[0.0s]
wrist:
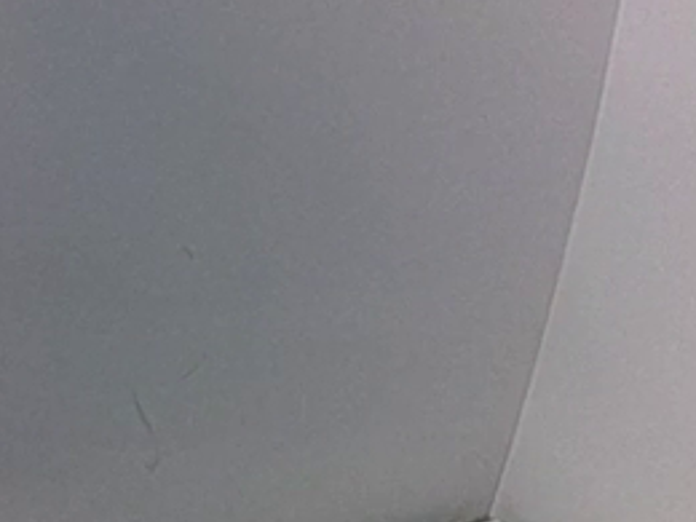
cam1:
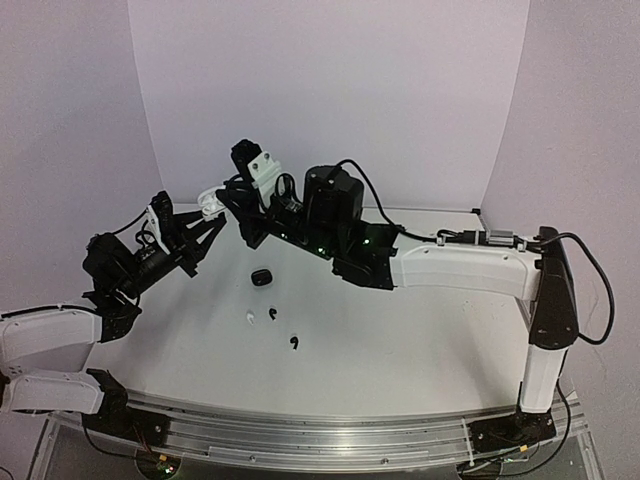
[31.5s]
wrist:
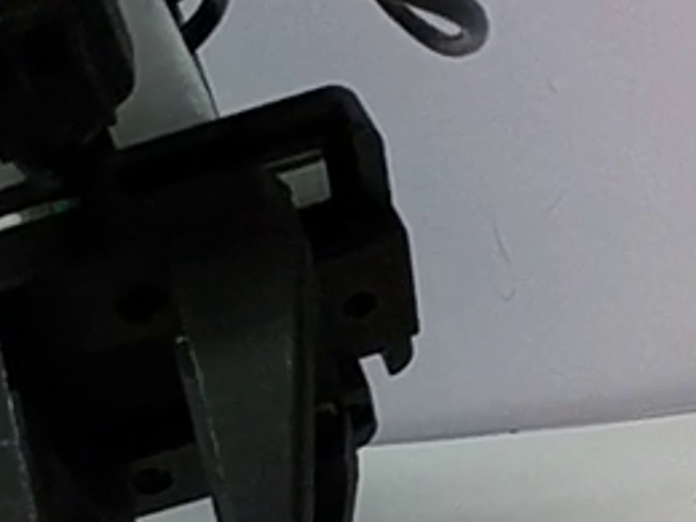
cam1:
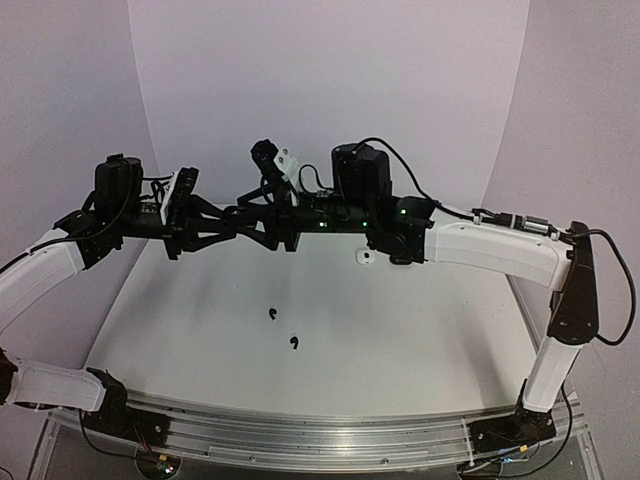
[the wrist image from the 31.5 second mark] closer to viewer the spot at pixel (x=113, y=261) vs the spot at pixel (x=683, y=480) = the spot at pixel (x=113, y=261)
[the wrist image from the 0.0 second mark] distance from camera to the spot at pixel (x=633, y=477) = 699 mm
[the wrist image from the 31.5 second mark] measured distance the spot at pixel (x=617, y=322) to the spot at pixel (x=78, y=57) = 619 mm
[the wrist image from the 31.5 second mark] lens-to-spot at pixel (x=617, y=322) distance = 670 mm
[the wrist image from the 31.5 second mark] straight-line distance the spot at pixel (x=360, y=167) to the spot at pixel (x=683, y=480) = 578 mm
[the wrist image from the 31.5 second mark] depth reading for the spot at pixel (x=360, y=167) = 153 mm
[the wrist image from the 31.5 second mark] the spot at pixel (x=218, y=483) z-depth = 117 mm
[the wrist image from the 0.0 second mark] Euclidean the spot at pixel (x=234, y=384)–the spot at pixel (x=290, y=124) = 180 mm
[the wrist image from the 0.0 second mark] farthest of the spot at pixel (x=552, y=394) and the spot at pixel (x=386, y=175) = the spot at pixel (x=552, y=394)
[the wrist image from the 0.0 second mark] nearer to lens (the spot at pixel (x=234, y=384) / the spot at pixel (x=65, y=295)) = the spot at pixel (x=65, y=295)
